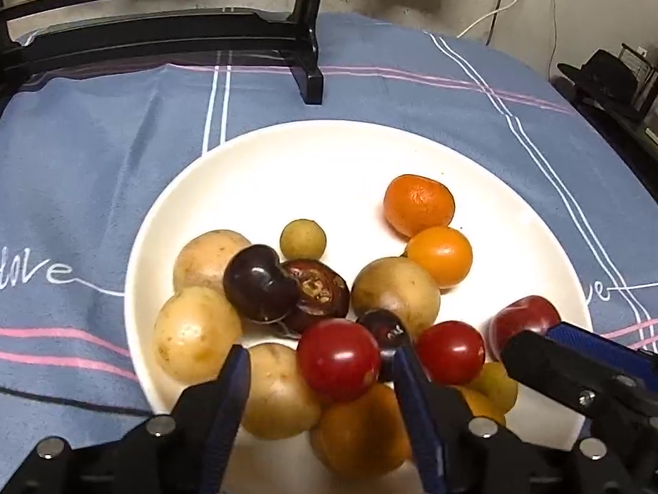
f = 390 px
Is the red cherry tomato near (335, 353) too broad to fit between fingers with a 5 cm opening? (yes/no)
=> no
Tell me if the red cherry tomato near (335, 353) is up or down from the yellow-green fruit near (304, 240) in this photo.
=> down
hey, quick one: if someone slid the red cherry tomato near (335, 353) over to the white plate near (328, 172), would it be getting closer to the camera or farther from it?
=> farther
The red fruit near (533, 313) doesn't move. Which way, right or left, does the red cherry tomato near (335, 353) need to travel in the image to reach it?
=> right
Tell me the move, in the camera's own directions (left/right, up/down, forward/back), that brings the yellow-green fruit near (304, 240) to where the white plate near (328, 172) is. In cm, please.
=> 1.3 cm right, then 4.8 cm up, then 6.0 cm forward
